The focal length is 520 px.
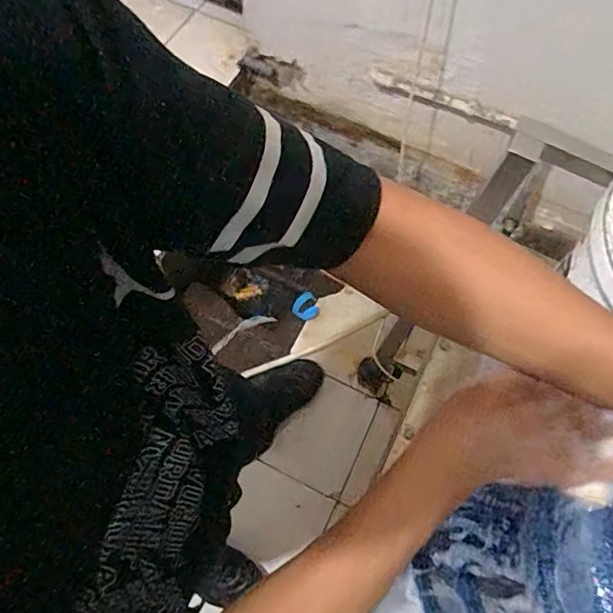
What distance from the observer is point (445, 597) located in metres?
0.554

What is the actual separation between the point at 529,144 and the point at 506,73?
1.439ft

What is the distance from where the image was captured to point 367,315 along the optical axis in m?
1.511

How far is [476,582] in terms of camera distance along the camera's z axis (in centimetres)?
44.6

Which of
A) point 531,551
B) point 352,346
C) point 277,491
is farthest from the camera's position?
point 352,346

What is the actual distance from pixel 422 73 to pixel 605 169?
55.9 cm

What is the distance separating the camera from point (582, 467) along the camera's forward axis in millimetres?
321

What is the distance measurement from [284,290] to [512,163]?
0.977 metres

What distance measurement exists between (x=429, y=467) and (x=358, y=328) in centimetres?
117.6

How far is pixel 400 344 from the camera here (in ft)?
4.433

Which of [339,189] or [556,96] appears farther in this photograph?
[556,96]

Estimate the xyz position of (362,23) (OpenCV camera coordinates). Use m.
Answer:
(0.117, -0.593, 1.096)

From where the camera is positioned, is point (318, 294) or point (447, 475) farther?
point (318, 294)

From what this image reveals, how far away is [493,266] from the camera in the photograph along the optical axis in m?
0.294

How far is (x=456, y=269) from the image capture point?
0.988 feet

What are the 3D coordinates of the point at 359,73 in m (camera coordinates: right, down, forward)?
(0.120, -0.530, 1.191)

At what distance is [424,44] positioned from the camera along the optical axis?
1066mm

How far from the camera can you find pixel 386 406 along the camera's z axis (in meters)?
1.451

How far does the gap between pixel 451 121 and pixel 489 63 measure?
15.4 centimetres

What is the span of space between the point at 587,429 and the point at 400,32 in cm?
98.0

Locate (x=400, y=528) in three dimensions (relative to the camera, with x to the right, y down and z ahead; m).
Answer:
(0.059, 0.139, 0.327)

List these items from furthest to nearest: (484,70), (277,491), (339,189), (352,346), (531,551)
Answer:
(352,346)
(277,491)
(484,70)
(531,551)
(339,189)

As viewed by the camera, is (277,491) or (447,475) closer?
(447,475)
